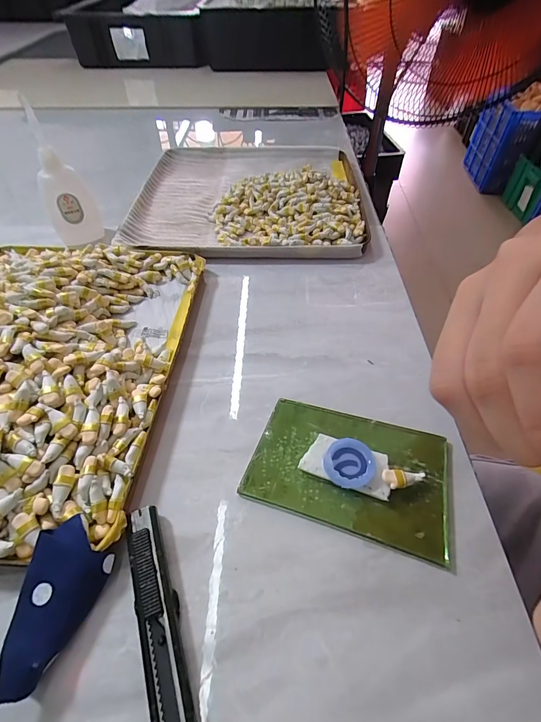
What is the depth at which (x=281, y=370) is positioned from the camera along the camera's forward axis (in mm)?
242

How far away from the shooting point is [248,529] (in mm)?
176

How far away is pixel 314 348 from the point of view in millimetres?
255

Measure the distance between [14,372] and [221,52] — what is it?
824mm

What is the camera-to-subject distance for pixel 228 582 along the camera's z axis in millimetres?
162

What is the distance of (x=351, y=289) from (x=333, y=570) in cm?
21.3

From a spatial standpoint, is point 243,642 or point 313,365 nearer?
point 243,642

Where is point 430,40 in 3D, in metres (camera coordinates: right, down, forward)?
(0.349, -0.698, 0.764)

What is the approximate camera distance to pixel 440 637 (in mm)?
148

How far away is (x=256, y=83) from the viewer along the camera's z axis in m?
0.771

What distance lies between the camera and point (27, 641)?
0.135 metres

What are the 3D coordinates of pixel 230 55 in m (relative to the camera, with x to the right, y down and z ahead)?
(-0.080, -0.621, 0.712)

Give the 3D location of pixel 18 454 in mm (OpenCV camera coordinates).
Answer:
(-127, 47, 175)

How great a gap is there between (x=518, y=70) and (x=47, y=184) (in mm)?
777

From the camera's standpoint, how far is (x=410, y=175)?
1.657 meters

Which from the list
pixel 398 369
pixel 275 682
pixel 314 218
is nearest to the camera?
pixel 275 682

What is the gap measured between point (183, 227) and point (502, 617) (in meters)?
0.376

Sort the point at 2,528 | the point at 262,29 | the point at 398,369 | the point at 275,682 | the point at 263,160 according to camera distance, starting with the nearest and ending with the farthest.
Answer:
the point at 275,682, the point at 2,528, the point at 398,369, the point at 263,160, the point at 262,29

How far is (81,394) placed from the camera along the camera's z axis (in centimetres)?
19.7

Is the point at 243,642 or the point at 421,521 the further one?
the point at 421,521

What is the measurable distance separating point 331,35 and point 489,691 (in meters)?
0.761

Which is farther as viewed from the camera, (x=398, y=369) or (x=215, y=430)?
(x=398, y=369)
